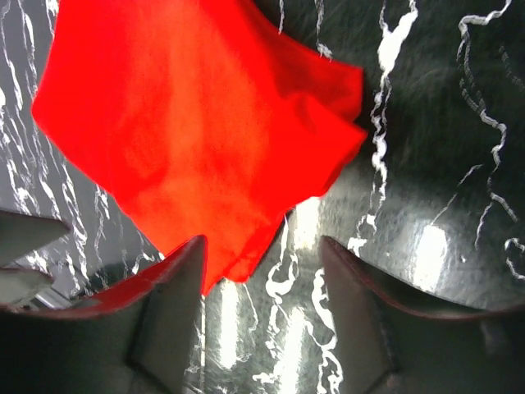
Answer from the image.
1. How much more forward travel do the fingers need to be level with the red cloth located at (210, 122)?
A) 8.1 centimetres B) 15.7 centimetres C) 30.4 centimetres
A
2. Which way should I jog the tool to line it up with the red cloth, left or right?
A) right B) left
B
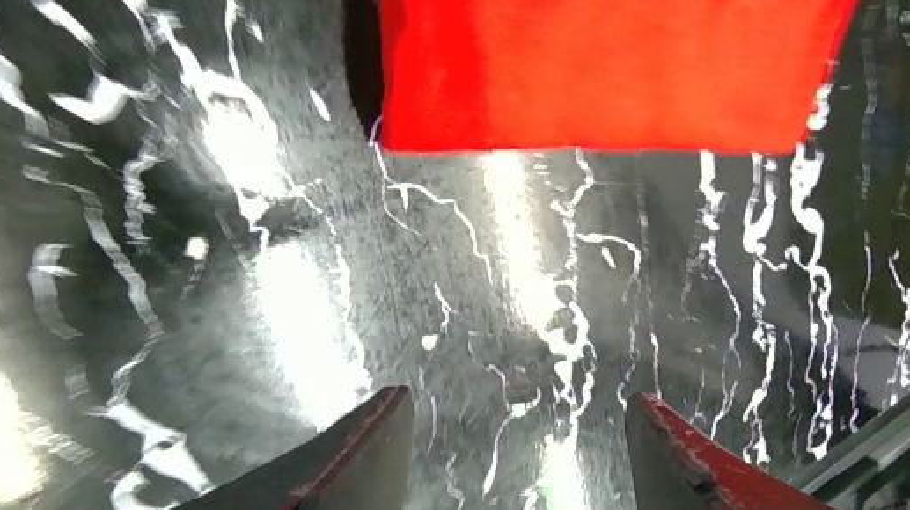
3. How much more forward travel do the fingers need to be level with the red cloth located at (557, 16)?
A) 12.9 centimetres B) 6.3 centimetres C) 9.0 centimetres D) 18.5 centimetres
A
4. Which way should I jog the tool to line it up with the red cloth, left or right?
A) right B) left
A
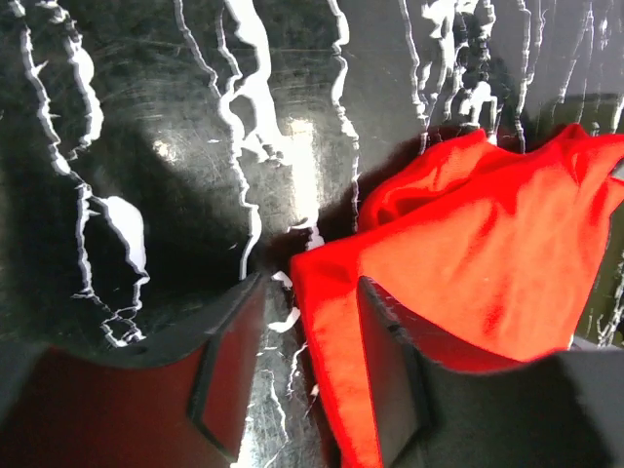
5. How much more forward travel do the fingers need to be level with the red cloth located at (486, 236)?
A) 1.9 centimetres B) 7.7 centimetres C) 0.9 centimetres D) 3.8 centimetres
D
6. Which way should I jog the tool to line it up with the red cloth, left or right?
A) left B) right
B
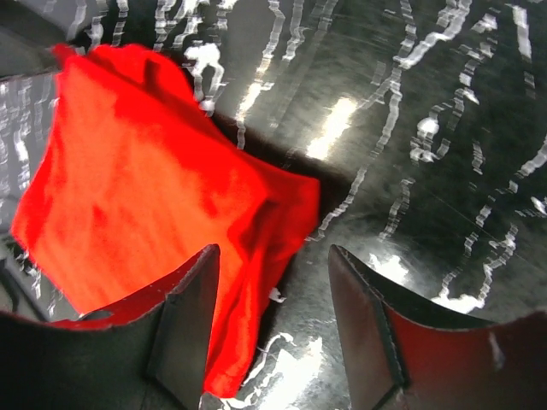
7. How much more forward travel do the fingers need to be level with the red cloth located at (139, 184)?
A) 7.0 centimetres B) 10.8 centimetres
A
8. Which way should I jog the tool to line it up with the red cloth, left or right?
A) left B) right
A
